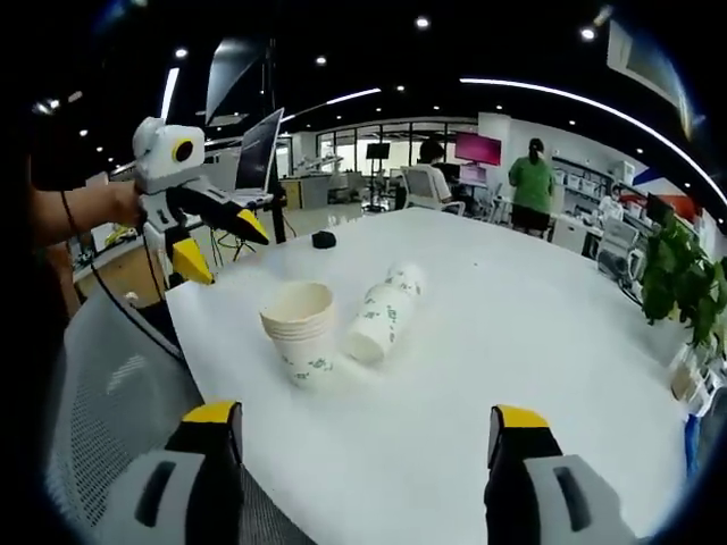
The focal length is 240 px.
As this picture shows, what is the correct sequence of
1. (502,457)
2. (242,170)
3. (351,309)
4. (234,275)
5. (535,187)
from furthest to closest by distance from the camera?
(535,187)
(242,170)
(234,275)
(351,309)
(502,457)

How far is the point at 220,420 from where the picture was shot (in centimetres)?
7.7

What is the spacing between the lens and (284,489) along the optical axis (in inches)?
5.78

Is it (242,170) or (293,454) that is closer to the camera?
(293,454)

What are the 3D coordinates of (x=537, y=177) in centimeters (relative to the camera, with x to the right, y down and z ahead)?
(161.8, -106.6, 161.3)

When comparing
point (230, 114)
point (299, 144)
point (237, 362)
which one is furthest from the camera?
point (299, 144)

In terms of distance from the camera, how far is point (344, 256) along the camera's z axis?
596mm

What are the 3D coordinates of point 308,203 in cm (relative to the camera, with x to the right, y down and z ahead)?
(-119.3, -187.8, 478.2)

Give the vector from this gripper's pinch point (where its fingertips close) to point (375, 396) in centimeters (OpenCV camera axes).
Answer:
(0.1, 6.0, 11.8)

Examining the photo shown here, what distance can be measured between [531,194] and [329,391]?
2.422m

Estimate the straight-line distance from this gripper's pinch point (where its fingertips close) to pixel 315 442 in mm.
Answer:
126

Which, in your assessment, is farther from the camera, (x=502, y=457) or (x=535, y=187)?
(x=535, y=187)

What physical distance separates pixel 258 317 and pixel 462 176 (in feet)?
10.123

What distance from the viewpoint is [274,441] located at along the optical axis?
19.0 cm

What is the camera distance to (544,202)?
1680 millimetres

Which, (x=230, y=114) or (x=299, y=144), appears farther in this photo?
(x=299, y=144)

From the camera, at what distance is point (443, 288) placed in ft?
1.486

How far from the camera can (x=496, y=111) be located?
323.9 centimetres

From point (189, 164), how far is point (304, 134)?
6.220 meters

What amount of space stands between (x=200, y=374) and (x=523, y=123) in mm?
5512

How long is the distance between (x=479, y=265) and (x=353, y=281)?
333 mm

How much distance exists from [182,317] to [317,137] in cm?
627.2

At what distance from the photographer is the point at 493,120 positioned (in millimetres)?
3341

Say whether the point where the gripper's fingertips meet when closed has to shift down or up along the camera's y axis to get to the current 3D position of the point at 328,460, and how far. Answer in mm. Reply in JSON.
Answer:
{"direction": "down", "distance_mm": 99}

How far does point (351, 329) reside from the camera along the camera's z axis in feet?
0.907

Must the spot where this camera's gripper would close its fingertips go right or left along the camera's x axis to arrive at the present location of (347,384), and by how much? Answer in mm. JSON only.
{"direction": "left", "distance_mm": 31}

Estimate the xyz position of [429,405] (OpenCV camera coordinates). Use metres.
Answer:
(0.071, 0.123, 0.232)
